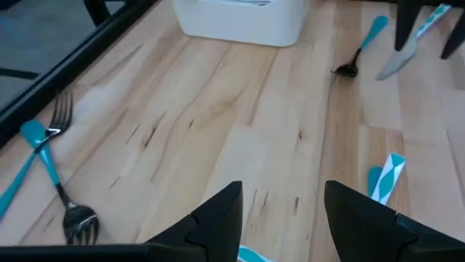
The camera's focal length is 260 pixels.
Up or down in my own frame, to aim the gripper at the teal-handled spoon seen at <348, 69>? up
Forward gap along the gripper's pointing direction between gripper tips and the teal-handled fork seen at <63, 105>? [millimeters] 208 millimeters
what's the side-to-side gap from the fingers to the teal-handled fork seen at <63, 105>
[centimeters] left: 24.5 centimeters
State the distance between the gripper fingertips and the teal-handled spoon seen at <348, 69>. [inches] 10.7 inches
